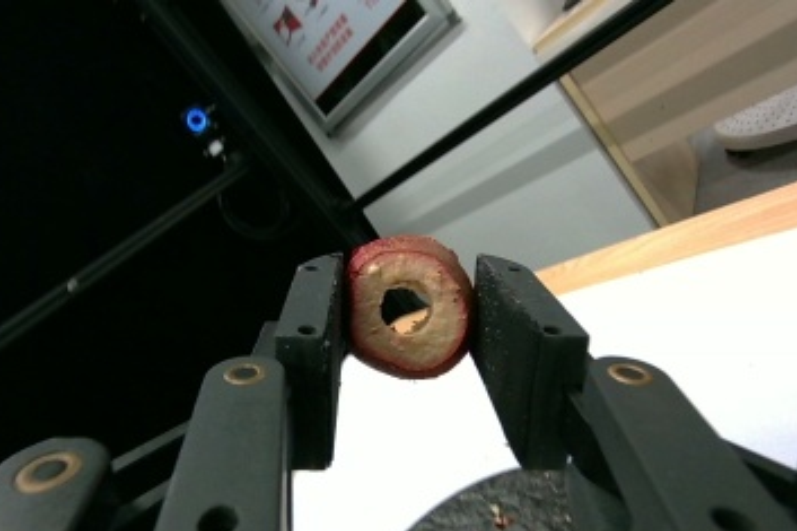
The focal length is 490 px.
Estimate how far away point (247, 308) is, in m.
1.55
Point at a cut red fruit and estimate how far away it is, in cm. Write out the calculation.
Pixel: (414, 346)
Endpoints: (409, 236), (409, 376)
Size in pixels = 376 − 236 = 140 px
Actual size ≈ 3.1 cm
Depth = focal length × actual size / size in pixels = 490 × 3.1 / 140 = 10.8 cm
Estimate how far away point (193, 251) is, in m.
1.47
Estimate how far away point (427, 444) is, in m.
0.39
